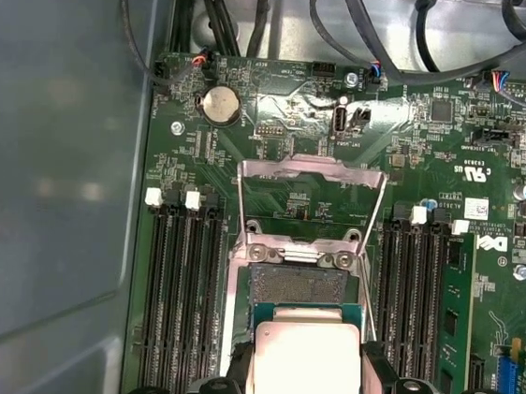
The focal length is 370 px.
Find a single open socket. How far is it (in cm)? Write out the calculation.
Position in the image: (301, 286)
Edges: (249, 285), (358, 285)
Size in pixels = 358 - 249 = 109 px
Actual size ≈ 5.9 cm
Distance = focal length * actual size / size in pixels = 370 * 5.9 / 109 = 20.0 cm
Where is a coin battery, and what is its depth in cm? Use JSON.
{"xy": [220, 104], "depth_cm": 20.2}
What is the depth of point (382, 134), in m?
0.21
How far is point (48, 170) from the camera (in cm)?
12.9
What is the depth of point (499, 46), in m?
0.22
